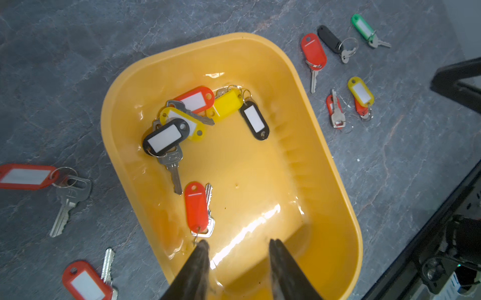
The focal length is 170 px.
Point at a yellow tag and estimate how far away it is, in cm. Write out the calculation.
Pixel: (363, 95)
Edge pixels: (350, 78), (369, 104)
Size in pixels = √((369 − 350)² + (104 − 78)²) = 32 px
Physical size ≈ 4.7 cm
Depth = focal length × physical size / size in pixels = 170 × 4.7 / 32 = 25.0 cm
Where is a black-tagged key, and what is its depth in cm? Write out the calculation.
Pixel: (166, 138)
Edge pixels: (145, 151), (187, 124)
Size in pixels = √((187 − 145)² + (151 − 124)²) = 50 px
Physical size ≈ 4.9 cm
Depth = focal length × physical size / size in pixels = 170 × 4.9 / 50 = 16.7 cm
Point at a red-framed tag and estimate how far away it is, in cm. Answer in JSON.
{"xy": [82, 281], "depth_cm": 15.2}
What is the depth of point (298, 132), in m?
0.181
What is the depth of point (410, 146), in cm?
29.1
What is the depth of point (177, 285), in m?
0.063
